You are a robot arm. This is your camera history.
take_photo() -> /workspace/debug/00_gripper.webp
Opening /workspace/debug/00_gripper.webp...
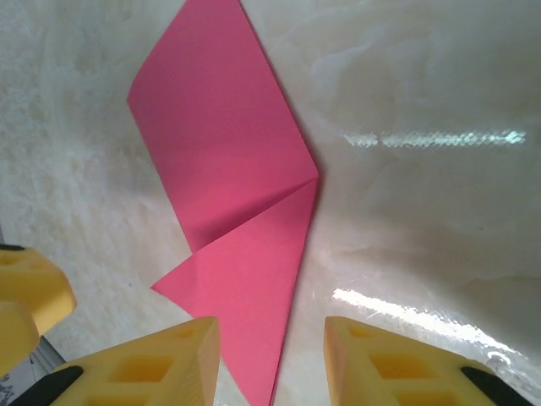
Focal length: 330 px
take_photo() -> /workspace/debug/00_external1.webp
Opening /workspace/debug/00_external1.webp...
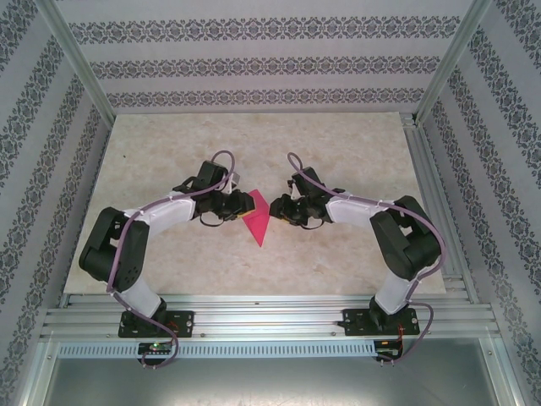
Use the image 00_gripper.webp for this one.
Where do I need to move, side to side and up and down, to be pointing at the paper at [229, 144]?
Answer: Left: 1.9 centimetres, up: 3.3 centimetres.
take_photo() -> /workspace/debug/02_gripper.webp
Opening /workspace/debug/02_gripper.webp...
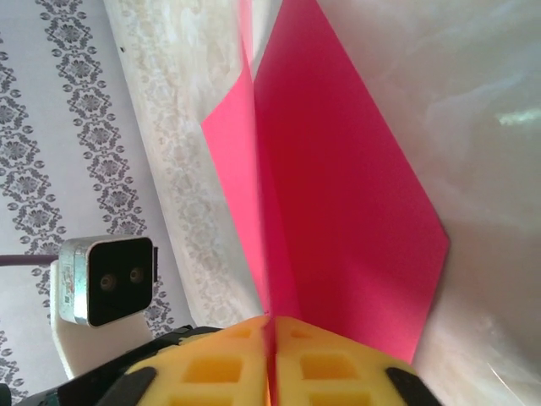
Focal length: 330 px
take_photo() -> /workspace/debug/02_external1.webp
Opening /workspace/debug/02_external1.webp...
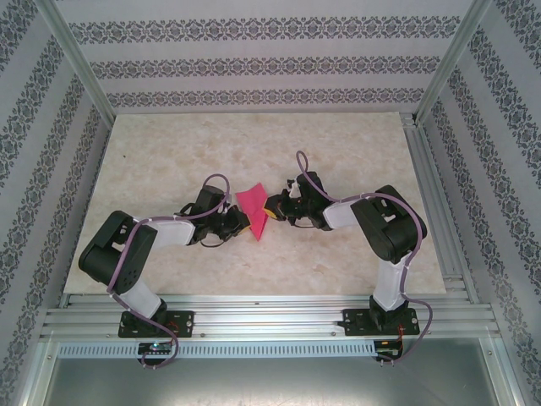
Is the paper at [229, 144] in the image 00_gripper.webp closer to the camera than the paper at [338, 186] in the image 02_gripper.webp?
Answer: No.
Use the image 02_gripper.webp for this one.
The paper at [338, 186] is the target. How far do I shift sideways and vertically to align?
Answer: Right: 2.3 centimetres, up: 2.9 centimetres.
